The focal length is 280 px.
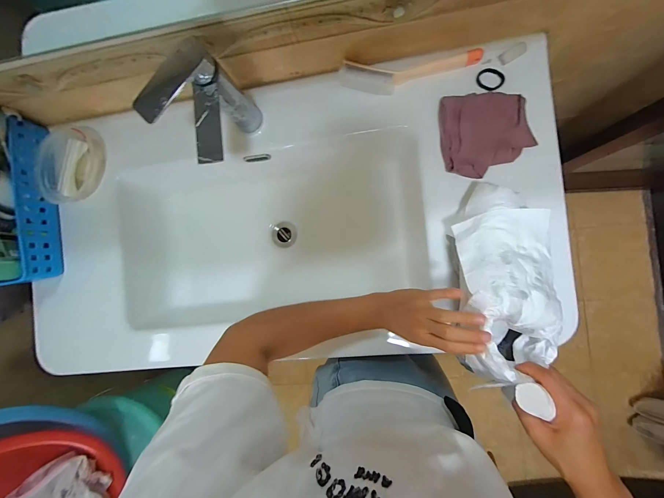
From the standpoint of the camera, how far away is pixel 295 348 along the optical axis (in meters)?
0.395

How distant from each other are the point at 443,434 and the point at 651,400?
1.419 metres

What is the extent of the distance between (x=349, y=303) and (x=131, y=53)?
1.572ft

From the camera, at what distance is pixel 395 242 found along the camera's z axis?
605mm

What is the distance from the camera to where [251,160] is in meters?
0.563

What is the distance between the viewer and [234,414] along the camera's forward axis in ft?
0.819

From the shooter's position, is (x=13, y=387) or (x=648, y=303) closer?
(x=13, y=387)

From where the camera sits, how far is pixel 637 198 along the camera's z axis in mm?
1143

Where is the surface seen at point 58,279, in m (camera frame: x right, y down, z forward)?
(-0.539, 0.060, 0.558)

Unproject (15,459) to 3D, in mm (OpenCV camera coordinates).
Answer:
(-577, 384, 516)

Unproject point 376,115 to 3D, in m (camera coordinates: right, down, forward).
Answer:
(0.082, -0.244, 0.519)

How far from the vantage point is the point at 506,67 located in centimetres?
46.0

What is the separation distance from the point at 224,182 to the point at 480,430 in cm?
143.0

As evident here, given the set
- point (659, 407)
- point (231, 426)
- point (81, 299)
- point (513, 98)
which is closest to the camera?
point (231, 426)

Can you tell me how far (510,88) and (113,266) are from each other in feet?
2.753

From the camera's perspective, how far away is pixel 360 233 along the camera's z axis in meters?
0.639

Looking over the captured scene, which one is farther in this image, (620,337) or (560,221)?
(620,337)

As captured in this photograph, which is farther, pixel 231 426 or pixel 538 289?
pixel 538 289

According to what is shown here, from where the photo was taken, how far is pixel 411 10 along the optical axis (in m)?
0.385

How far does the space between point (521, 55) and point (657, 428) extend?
1.523m

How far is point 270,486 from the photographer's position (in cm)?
19.9

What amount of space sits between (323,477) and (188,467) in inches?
4.01

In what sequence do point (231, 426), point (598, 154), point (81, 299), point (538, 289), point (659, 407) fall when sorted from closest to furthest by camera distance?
point (231, 426), point (538, 289), point (81, 299), point (598, 154), point (659, 407)
